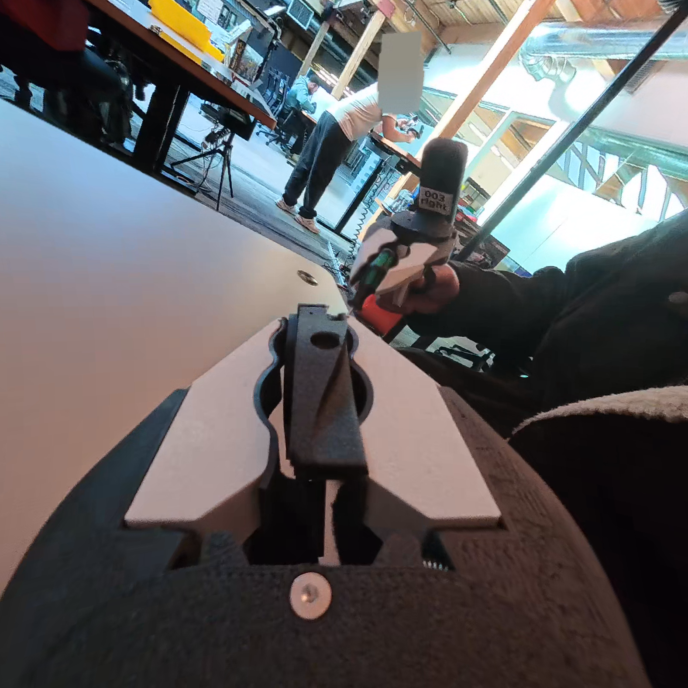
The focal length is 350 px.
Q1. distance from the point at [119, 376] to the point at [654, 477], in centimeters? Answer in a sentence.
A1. The straight-line distance between the point at [119, 376] and the point at [654, 477] is 40.2 centimeters.

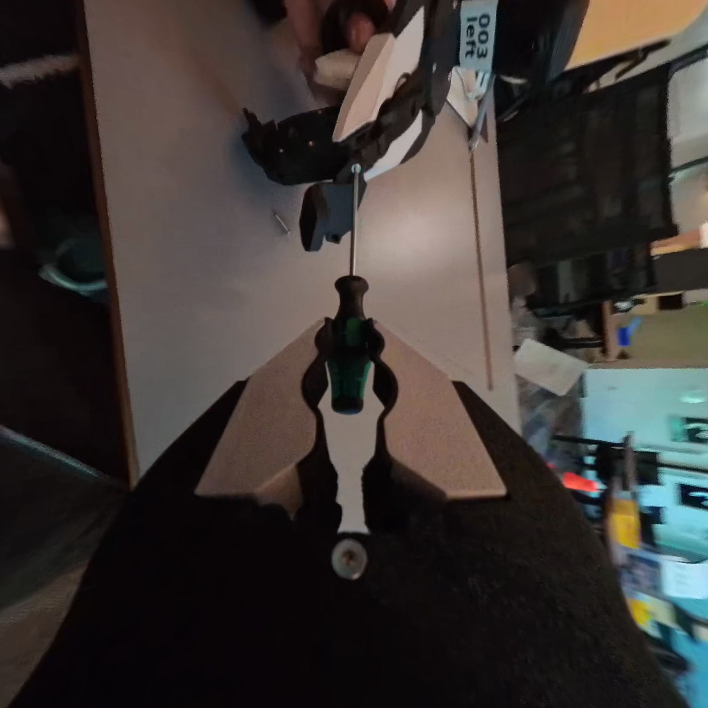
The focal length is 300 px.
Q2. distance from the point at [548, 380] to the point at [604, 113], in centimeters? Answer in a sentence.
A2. The straight-line distance between the point at [548, 380] and the point at [604, 113] is 173.9 centimeters.

